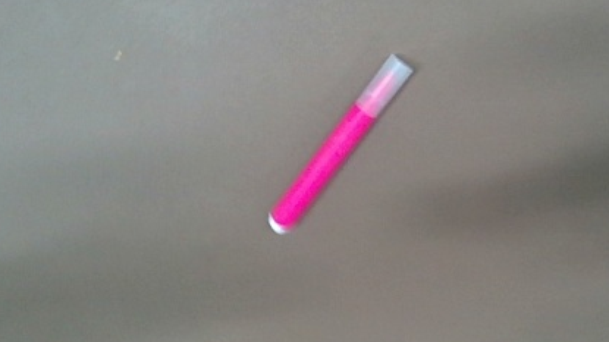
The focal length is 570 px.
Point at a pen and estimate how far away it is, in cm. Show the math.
Pixel: (339, 146)
Endpoints: (274, 230), (404, 60)
Apparent size = √((404 − 274)² + (230 − 60)²) = 214 px
Physical size ≈ 13.6 cm
Depth = focal length × physical size ÷ apparent size = 570 × 13.6 ÷ 214 = 36.2 cm
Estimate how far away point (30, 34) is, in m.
0.36
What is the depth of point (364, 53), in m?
0.34
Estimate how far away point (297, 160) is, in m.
0.36
